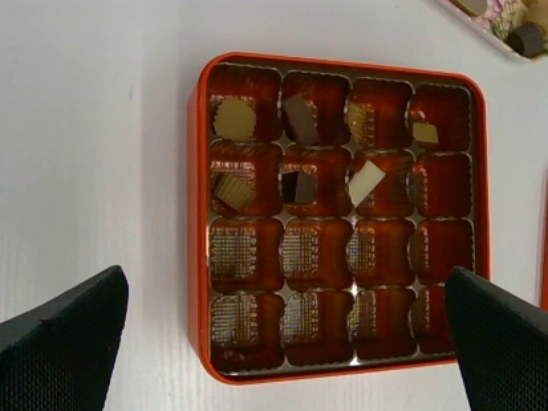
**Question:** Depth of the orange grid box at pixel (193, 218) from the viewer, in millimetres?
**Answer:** 300 mm

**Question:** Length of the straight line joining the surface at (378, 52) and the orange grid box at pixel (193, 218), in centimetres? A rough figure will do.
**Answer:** 18 cm

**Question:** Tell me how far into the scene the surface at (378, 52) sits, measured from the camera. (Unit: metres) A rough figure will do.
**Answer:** 0.37 m

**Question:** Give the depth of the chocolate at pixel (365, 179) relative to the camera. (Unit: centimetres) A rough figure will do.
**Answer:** 34 cm

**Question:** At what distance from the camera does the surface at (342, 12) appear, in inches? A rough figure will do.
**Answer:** 14 in

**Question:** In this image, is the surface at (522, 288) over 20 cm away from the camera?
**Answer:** yes

